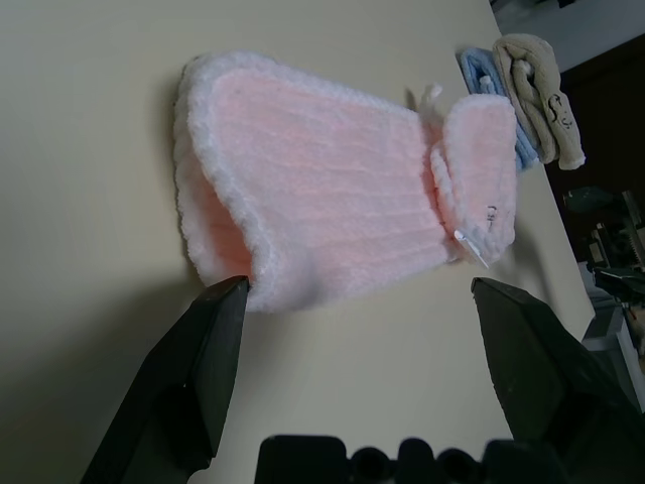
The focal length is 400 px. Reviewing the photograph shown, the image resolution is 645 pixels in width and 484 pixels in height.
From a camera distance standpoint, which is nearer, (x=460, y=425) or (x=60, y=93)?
(x=60, y=93)

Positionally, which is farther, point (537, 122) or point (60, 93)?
point (537, 122)

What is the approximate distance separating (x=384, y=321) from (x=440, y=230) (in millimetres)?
96

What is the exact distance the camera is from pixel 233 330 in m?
0.107

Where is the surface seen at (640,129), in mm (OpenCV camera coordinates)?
(1362, -504, 1683)

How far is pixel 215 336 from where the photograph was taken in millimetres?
91

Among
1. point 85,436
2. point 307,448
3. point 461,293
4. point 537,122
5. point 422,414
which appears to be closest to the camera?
point 307,448

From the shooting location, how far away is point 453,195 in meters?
0.291

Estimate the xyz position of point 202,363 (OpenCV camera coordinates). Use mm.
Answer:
(-25, 24, 81)

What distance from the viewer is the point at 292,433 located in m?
0.159

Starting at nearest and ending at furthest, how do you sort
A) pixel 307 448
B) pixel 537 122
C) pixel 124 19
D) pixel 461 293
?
pixel 307 448 → pixel 124 19 → pixel 461 293 → pixel 537 122

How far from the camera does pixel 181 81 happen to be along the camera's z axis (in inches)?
5.90

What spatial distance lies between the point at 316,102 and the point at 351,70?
8.4 cm

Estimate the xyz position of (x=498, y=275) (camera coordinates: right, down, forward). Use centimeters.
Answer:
(17.7, 2.9, 39.7)

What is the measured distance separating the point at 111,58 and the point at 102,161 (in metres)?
0.042

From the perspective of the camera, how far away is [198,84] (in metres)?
0.147

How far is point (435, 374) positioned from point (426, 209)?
4.45 inches

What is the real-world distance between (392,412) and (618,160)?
2.052 m

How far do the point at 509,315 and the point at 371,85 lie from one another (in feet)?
0.783

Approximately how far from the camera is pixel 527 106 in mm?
480

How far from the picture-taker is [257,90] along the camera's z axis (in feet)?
0.572

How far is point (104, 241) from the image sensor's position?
0.124 meters
